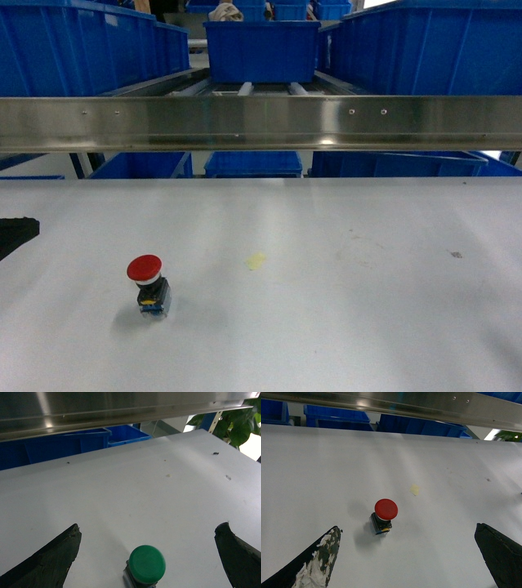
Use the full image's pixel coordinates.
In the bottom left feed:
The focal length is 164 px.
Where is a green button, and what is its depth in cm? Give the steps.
Pixel: (146, 565)
Edge pixels: (133, 551), (160, 578)
Apparent span = √((160 - 133)² + (578 - 551)²) = 38 px
Actual span ≈ 3.6 cm
Depth = focal length × actual span / apparent span = 164 × 3.6 / 38 = 15.5 cm
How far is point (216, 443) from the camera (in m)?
0.543
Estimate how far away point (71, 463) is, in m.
0.371
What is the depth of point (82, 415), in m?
0.309
